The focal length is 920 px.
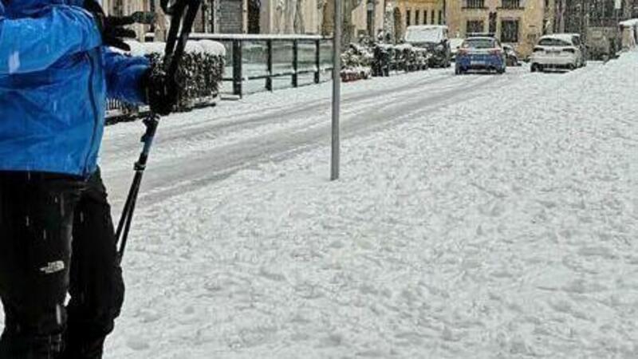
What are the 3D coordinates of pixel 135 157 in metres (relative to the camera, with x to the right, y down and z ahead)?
(-2.14, -0.26, 10.69)

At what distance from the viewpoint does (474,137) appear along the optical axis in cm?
1151

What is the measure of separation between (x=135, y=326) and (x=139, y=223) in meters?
2.58

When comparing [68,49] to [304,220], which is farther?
[304,220]

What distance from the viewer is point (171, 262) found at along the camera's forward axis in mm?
5500

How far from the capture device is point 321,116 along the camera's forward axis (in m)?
16.3

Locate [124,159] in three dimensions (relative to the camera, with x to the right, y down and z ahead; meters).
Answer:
(-2.22, -0.22, 10.49)

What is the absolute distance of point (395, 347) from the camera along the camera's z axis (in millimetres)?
3938

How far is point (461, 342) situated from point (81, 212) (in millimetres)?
1928

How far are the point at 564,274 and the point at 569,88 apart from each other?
661 inches

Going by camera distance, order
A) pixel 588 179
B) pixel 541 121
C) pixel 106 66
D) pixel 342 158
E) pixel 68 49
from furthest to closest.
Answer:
1. pixel 541 121
2. pixel 342 158
3. pixel 588 179
4. pixel 106 66
5. pixel 68 49

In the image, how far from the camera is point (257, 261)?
17.9ft

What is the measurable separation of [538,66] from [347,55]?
1003cm

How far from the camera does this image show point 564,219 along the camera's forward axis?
643 cm

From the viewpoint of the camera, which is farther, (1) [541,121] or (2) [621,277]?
(1) [541,121]

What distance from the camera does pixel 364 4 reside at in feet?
172

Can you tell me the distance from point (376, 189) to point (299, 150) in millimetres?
3600

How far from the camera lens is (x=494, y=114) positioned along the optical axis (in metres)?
15.1

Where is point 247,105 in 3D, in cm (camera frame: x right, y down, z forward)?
(-145, -150, 1862)

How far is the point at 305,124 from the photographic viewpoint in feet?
48.8

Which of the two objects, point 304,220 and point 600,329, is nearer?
point 600,329

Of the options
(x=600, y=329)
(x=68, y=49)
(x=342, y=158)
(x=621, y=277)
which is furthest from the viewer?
(x=342, y=158)

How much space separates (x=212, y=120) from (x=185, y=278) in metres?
10.6
